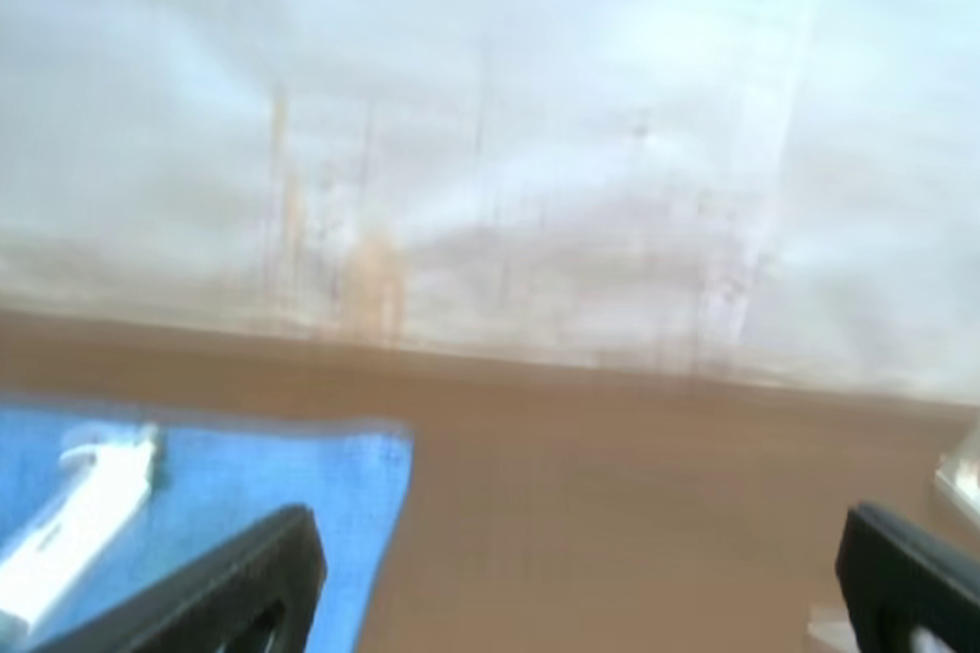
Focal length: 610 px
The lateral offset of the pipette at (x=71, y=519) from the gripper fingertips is 28 cm to the left.
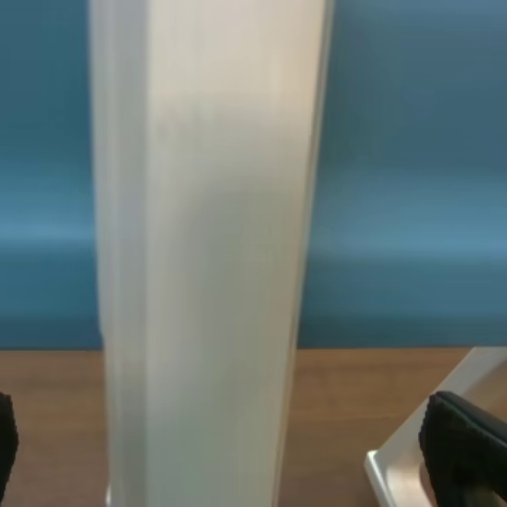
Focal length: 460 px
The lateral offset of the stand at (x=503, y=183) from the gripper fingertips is 6 cm to the right.
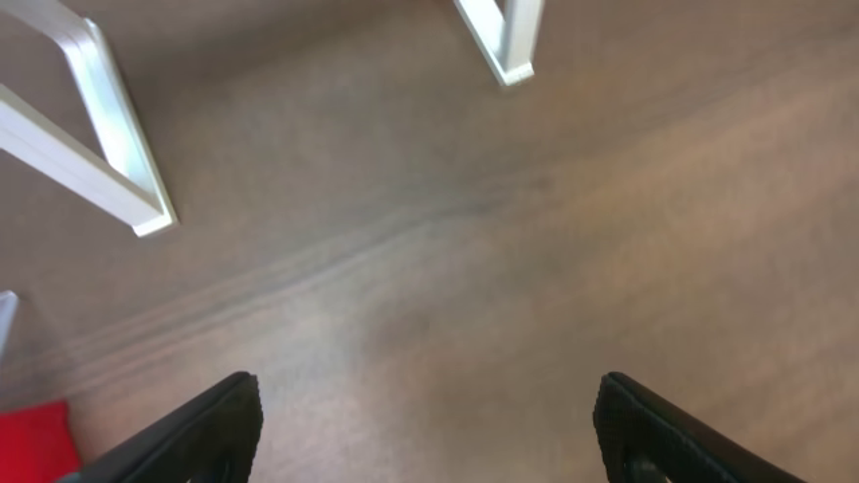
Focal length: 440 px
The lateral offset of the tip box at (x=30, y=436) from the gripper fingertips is 23 cm to the left.
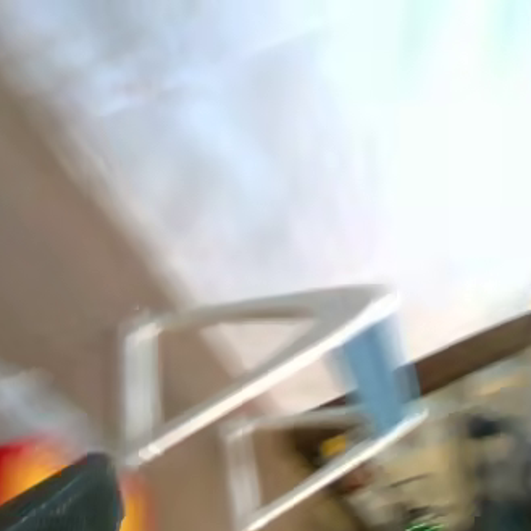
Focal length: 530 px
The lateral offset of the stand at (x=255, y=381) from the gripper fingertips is 10 cm to the left.
